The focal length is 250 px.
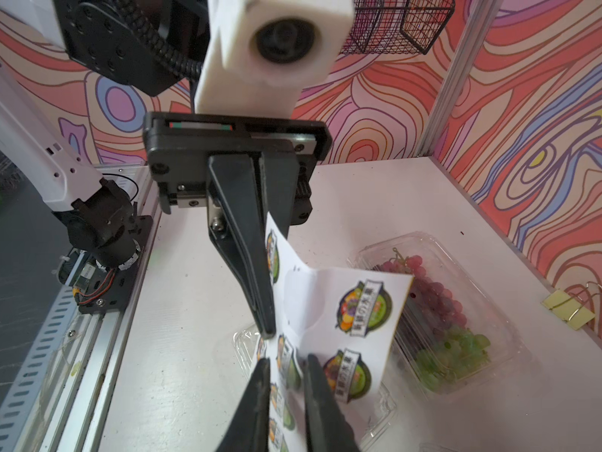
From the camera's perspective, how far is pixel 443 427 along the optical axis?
32.8cm

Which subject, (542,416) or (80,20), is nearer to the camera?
(80,20)

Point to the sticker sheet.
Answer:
(347, 304)

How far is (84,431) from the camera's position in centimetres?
30.0

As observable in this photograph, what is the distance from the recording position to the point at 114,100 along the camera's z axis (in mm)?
558

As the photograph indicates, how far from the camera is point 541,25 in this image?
0.486 m

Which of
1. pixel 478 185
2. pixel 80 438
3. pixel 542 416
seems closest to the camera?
pixel 80 438

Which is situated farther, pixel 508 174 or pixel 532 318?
pixel 508 174

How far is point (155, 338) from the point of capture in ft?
1.224

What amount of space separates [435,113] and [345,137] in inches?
9.96

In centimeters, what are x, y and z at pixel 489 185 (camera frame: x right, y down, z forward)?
(44.0, -8.8, 61.4)

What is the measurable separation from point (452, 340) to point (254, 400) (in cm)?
37.2

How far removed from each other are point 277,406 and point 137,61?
0.223 meters

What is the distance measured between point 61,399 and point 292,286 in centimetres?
42.3

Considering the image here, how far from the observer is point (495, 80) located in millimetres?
579

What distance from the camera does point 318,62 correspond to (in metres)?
0.088

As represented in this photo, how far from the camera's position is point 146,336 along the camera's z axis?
37.5 cm

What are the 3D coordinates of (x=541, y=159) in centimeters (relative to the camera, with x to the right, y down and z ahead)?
(45.7, -11.9, 50.4)
